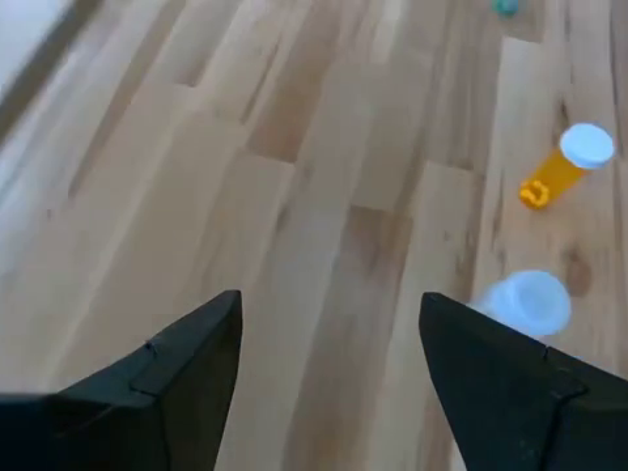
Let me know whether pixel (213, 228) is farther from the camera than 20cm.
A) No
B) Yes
B)
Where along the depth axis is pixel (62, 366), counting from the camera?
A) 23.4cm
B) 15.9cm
A)
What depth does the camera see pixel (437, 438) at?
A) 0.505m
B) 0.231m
B)
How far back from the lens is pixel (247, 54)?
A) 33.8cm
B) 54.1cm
A)
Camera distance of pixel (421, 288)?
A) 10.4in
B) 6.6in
A)
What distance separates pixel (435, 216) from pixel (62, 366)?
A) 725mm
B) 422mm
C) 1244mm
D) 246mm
D)
